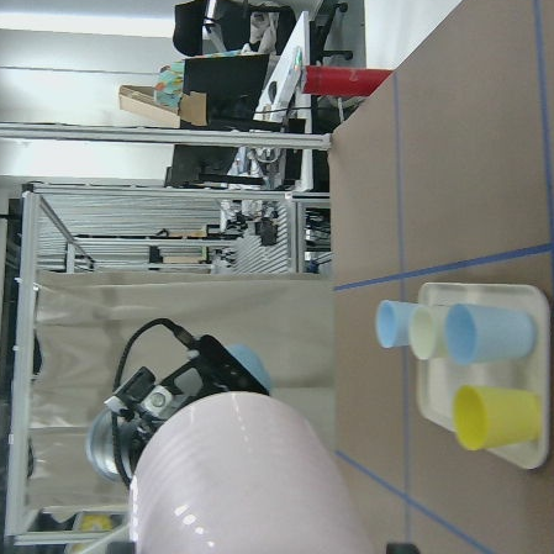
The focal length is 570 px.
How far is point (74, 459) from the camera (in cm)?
191.4
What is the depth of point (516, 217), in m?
0.732
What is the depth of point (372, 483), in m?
1.180
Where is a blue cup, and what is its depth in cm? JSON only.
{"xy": [484, 334], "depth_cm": 66.7}
